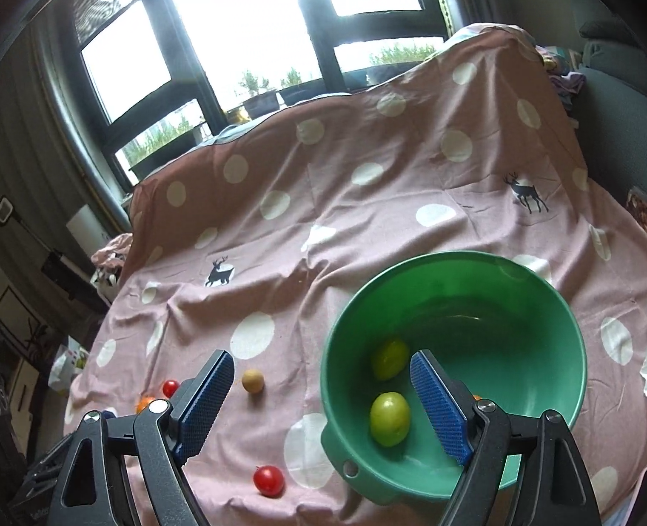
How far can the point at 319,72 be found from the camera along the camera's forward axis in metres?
1.032

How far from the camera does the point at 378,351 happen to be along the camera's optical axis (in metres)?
0.230

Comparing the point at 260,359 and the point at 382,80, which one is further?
the point at 382,80

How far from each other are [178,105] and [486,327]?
4.607ft

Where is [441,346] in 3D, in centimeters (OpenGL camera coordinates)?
(12.0, -8.2, -23.6)

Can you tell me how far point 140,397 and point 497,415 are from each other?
0.392 m

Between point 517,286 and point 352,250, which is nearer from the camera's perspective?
point 517,286

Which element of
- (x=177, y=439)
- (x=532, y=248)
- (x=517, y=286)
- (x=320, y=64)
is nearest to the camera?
(x=177, y=439)

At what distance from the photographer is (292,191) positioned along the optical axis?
1.778 ft

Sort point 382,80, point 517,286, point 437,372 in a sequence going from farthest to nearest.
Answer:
point 382,80
point 517,286
point 437,372

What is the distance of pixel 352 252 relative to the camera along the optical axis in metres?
0.375

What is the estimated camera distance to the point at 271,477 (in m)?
0.167

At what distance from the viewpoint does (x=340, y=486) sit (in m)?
0.143

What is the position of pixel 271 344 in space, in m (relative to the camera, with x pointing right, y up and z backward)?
(-0.066, -0.102, -0.313)

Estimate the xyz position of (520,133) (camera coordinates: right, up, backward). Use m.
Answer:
(0.385, 0.265, -0.363)

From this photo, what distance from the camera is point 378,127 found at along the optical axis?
526 mm

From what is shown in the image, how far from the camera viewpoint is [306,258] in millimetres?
357

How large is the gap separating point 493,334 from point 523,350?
0.038m

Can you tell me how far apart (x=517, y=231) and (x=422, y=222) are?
0.156 meters

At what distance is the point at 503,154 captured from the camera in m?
0.391

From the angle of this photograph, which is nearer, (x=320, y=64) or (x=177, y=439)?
(x=177, y=439)

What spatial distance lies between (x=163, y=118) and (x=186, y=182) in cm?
81.6

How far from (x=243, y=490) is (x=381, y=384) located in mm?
176
